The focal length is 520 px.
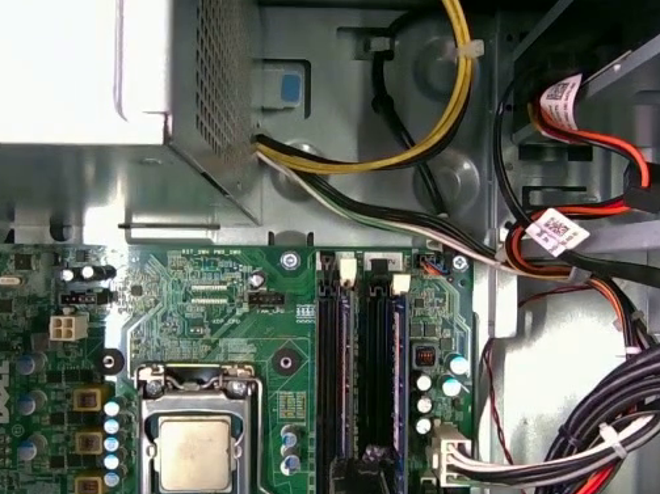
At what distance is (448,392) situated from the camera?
21.5 centimetres

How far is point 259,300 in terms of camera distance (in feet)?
0.712

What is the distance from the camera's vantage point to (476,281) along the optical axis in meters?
0.235

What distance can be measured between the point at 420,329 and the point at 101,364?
137mm

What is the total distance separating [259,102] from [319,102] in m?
0.031

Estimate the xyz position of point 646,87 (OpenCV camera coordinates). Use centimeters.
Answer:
(9.8, -4.9, 16.3)

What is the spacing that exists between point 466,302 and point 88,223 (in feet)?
0.541

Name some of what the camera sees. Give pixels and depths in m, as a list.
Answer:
- power supply [38, 47]: 0.081 m
- processor socket [196, 452]: 0.212 m

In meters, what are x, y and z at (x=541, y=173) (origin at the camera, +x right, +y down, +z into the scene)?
(0.095, -0.033, 0.236)

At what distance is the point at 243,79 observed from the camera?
0.175 metres

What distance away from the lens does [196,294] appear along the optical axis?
0.727ft

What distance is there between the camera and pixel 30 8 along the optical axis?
0.081 metres

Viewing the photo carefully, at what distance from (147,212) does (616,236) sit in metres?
0.149

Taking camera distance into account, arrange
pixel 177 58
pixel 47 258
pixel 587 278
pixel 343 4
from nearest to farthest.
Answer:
pixel 177 58
pixel 587 278
pixel 47 258
pixel 343 4

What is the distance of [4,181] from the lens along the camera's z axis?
11.9 cm

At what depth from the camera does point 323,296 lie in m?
0.219

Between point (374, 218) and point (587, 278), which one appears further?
point (374, 218)

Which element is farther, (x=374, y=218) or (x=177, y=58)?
(x=374, y=218)
